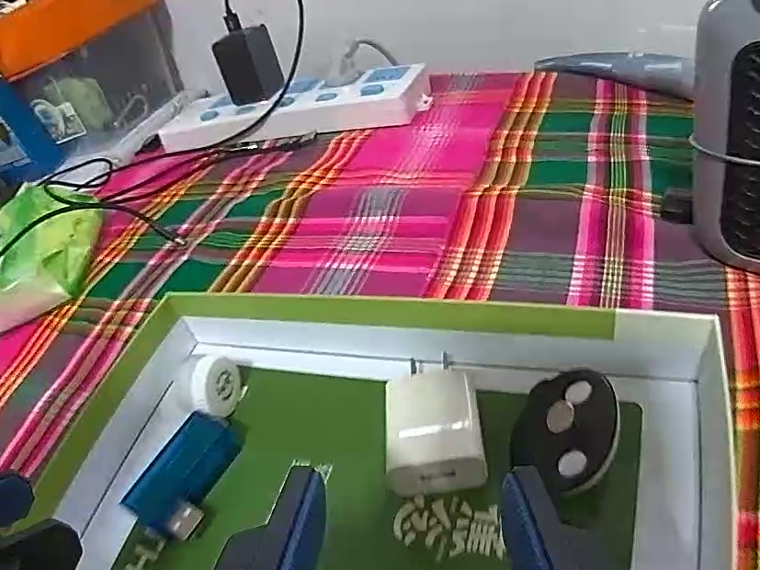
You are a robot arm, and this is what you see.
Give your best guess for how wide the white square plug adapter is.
About 32 mm.
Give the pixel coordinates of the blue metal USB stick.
x=183, y=460
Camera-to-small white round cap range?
About 226 mm.
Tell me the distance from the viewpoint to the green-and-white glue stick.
Not found.
